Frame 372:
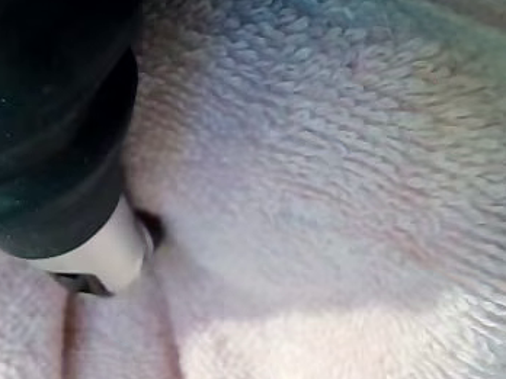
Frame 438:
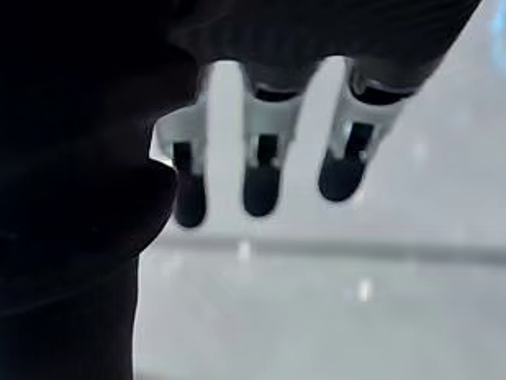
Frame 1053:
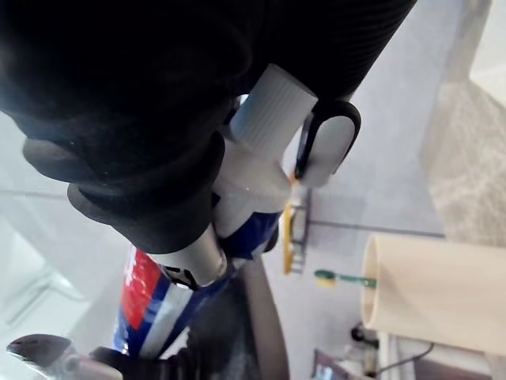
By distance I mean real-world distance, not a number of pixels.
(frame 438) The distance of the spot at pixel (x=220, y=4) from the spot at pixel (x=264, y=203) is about 13.1 cm.
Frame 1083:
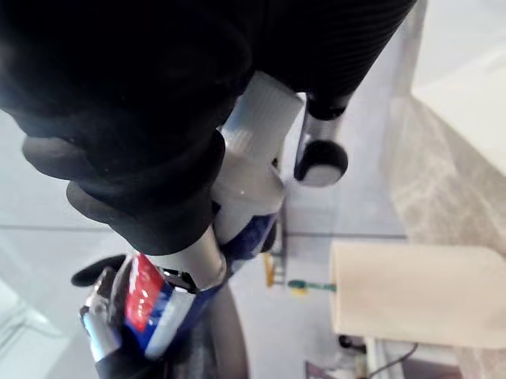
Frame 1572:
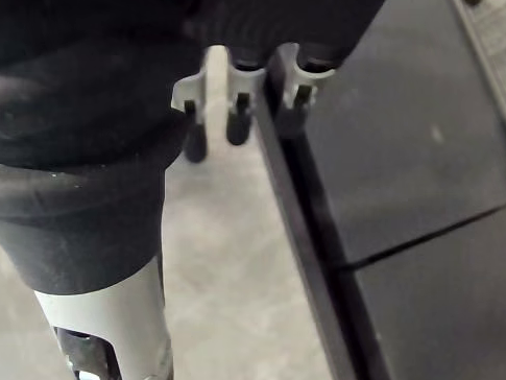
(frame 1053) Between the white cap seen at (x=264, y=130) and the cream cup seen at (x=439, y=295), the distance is 19.9 cm.
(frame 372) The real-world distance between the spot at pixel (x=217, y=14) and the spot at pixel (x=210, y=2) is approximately 0.2 cm.
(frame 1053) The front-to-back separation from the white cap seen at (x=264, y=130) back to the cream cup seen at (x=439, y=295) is 10.0 cm.
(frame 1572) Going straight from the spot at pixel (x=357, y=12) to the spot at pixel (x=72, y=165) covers 8.8 cm.
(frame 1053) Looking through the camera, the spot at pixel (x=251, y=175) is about 8.9 cm away.
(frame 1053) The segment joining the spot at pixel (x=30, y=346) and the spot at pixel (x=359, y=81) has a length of 21.1 cm.
